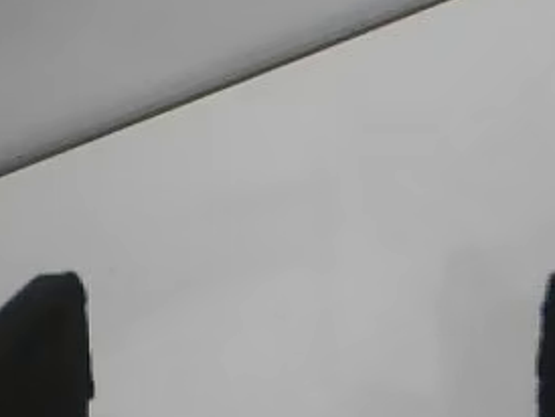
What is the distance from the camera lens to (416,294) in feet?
1.05

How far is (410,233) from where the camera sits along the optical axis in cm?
32.8

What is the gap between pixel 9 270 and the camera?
0.32m

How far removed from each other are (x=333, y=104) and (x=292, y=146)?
2.1 centimetres

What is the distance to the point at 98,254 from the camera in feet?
1.07

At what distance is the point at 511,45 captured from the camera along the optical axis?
35.6 cm

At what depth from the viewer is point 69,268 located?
1.064ft

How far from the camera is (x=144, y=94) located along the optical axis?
35.6cm

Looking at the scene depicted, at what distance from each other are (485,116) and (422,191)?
3.6cm

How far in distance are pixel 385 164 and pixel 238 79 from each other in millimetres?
65

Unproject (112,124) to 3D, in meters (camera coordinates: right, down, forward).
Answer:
(-0.056, -0.029, 0.359)

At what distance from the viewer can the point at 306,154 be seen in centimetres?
34.0

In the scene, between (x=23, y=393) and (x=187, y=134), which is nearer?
(x=23, y=393)

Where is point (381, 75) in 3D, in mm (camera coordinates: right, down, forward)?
(36, -45, 351)

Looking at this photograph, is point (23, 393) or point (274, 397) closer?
point (23, 393)

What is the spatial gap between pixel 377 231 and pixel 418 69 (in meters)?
0.06

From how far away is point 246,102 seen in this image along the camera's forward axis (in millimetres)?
347

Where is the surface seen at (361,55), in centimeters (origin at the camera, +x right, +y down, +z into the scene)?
(2.9, -5.2, 35.5)

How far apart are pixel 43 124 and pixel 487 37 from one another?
0.15m

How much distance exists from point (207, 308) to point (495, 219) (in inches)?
3.69
